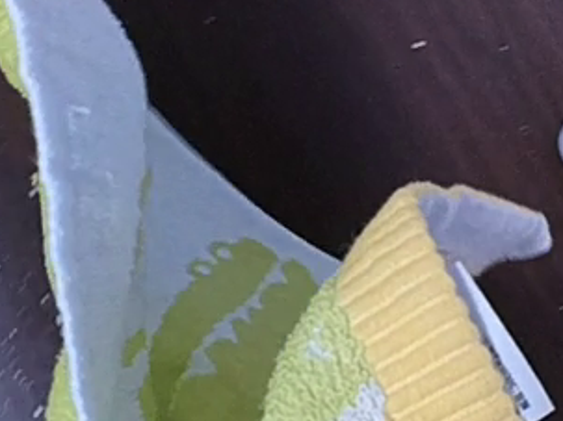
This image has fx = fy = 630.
The depth of the spot at <331, 388> is 0.09 m.
From the viewpoint, the spot at <513, 180> is farther than the spot at <283, 412> by approximately 0.23 m.
Relative to the camera, the spot at <10, 368> sits at a depth of 0.26 m.
Relative to the camera, the spot at <274, 97> is deeper than the spot at <313, 373> by 0.22 m.
Seen from the camera, the spot at <355, 403> lies at a depth of 0.09 m.
